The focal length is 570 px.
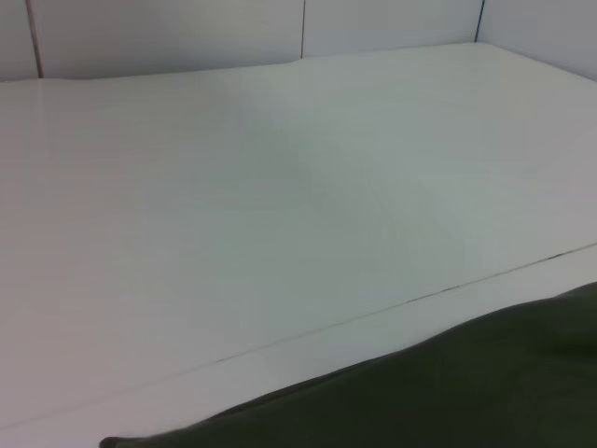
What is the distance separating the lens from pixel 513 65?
37.68 inches

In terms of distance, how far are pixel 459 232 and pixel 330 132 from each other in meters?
0.234

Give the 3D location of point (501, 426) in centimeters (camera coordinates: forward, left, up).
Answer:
(30.8, -11.2, -10.7)

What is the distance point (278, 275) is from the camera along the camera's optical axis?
1.369 ft

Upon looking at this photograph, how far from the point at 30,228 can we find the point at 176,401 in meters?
0.221

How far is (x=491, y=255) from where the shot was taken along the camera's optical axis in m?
0.457

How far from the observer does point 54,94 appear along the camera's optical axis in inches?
27.96

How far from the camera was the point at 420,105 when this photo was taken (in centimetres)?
76.0

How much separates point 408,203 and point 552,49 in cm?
62.1

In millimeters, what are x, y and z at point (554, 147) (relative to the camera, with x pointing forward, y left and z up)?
(662, -301, 93)

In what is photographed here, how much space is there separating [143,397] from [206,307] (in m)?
0.082

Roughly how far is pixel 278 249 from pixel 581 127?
19.17 inches

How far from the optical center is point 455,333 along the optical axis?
0.369m

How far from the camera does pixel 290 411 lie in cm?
30.5

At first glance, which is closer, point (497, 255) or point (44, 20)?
point (497, 255)

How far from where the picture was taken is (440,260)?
446 mm

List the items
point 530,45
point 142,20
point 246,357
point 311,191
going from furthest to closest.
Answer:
point 530,45, point 142,20, point 311,191, point 246,357

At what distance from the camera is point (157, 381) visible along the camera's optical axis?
324mm

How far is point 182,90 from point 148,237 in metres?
0.361

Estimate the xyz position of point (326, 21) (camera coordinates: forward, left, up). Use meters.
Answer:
(0.909, -0.054, 0.329)

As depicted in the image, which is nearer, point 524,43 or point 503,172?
point 503,172

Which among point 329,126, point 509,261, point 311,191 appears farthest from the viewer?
point 329,126

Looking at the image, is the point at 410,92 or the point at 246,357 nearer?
the point at 246,357
